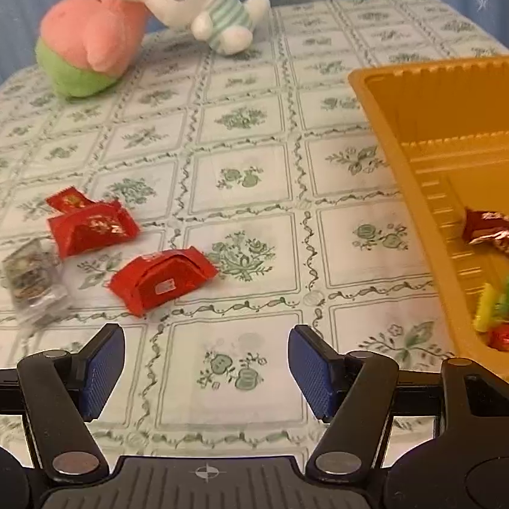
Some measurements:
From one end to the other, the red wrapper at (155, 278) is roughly 0.062 meters.
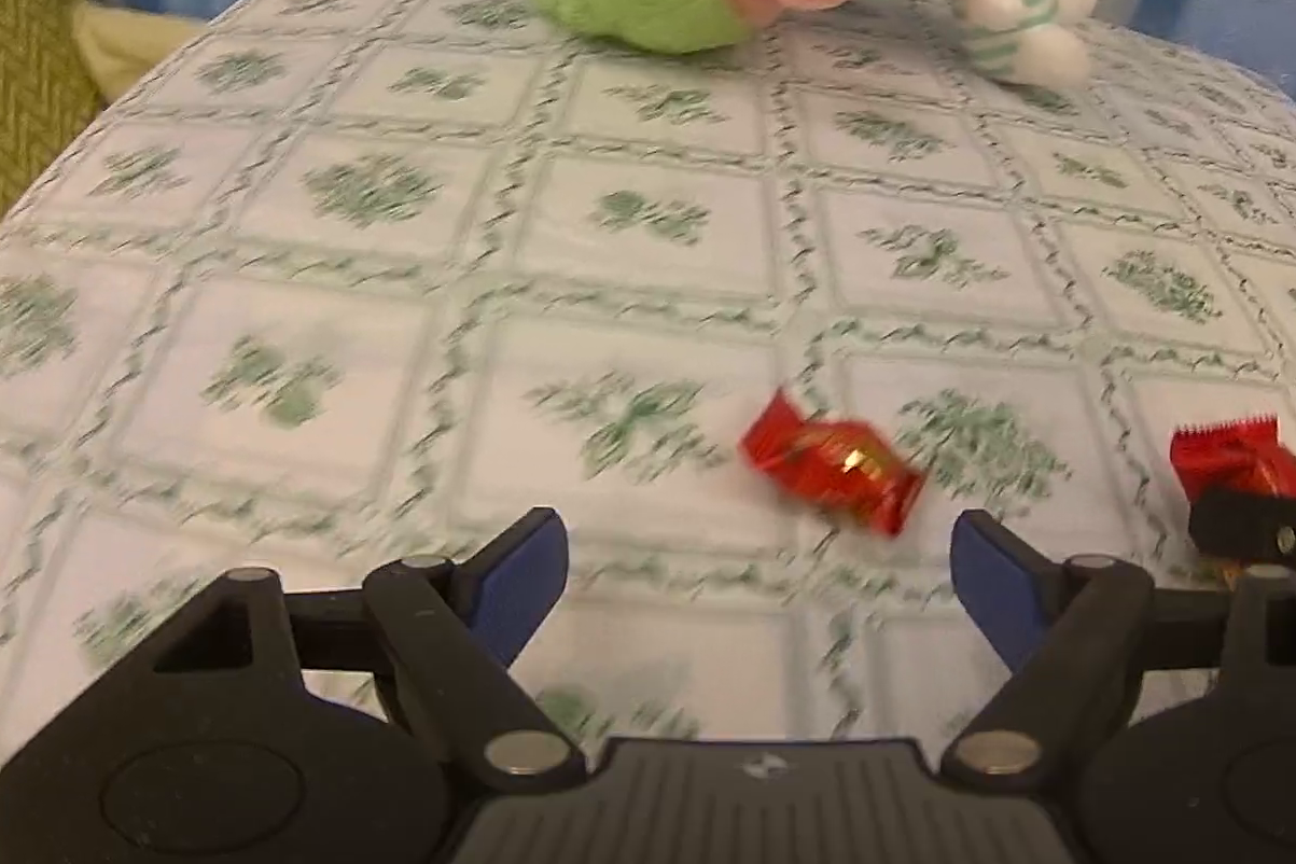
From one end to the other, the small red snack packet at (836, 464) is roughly 0.043 meters.
